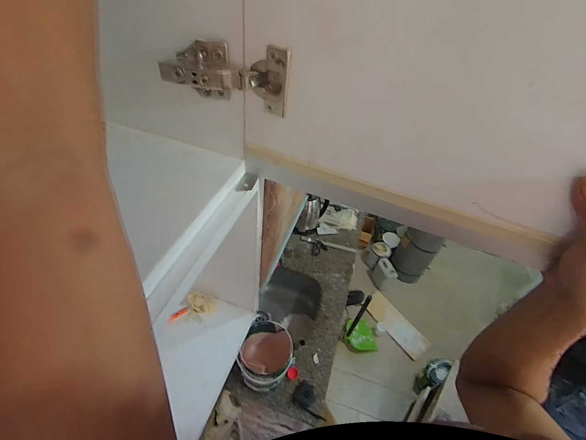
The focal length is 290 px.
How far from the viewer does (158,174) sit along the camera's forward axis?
1.040 ft

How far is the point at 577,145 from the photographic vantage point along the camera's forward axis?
23.4 cm

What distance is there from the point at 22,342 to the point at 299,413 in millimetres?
1087

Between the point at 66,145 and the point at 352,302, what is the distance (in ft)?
8.82

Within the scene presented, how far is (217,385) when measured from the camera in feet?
1.67

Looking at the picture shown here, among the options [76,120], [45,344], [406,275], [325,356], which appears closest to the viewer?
[45,344]

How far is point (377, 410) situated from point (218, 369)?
185.3 centimetres

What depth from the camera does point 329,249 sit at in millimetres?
1599

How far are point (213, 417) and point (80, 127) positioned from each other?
1239mm

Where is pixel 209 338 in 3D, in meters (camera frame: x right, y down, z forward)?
(-0.149, 0.213, 0.528)

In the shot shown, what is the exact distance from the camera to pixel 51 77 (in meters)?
0.12

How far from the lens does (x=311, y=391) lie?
1059 millimetres

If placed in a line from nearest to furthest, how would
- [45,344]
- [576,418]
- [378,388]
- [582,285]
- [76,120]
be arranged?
[45,344]
[76,120]
[582,285]
[576,418]
[378,388]

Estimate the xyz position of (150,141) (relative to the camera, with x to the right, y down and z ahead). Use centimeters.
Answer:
(-17.3, -9.5, 35.7)

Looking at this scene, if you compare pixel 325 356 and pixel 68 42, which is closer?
pixel 68 42

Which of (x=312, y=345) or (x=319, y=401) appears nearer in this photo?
(x=319, y=401)

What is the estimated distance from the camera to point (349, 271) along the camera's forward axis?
153.4 centimetres

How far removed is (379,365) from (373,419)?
1.145 feet

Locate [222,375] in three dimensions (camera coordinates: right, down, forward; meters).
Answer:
(-0.125, 0.275, 0.522)

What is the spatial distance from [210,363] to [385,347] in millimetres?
1953

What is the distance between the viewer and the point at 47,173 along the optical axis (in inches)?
4.87

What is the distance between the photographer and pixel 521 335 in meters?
0.36
